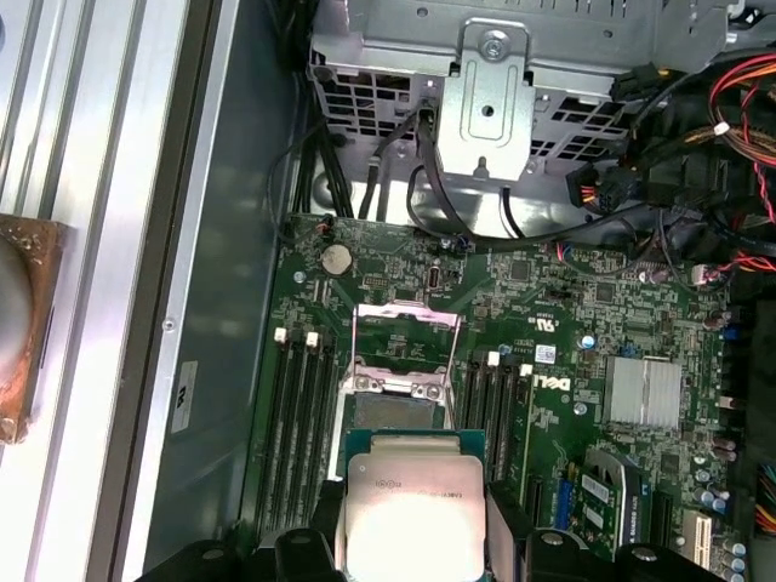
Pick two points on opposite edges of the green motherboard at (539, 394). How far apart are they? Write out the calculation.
True span ≈ 30.1 cm
Opposite edges: (258, 378), (716, 405)
Apparent span = √((716 − 258)² + (405 − 378)²) = 459 px
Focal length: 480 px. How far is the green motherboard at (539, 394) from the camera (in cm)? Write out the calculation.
Depth = focal length × true span / apparent span = 480 × 30.1 / 459 = 31.5 cm
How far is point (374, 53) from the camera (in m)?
0.255
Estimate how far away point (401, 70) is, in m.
0.254
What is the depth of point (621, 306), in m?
0.319
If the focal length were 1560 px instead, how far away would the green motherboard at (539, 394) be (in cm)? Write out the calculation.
Depth = focal length × true span / apparent span = 1560 × 30.1 / 459 = 102.3 cm
